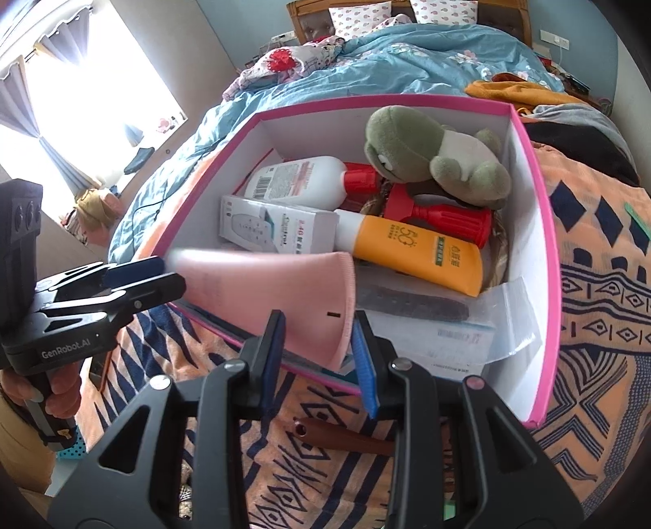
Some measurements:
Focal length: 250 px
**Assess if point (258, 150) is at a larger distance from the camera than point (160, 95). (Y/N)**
N

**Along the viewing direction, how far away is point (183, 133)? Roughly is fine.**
188 cm

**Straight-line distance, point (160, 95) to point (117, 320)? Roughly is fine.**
253 cm

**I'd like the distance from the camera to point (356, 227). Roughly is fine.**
18 cm

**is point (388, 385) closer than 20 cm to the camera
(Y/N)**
Y

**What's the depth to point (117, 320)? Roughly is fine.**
10 cm

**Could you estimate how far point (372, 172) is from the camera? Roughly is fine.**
21 cm

